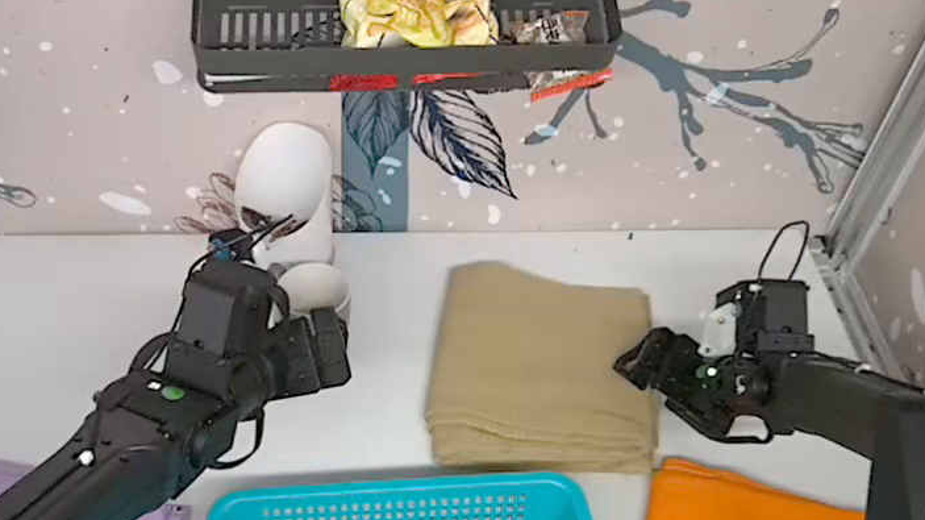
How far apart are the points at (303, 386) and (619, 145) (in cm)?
61.5
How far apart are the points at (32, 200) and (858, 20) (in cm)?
100.1
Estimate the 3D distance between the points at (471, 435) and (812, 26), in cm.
60.2
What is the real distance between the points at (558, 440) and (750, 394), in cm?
24.3
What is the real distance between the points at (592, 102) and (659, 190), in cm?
16.7
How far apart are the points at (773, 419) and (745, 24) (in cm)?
50.0
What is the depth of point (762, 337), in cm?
85.8
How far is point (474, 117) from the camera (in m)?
1.160
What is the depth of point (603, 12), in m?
0.932
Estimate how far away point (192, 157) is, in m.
1.187
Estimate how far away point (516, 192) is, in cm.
124.6
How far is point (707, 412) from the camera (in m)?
0.935
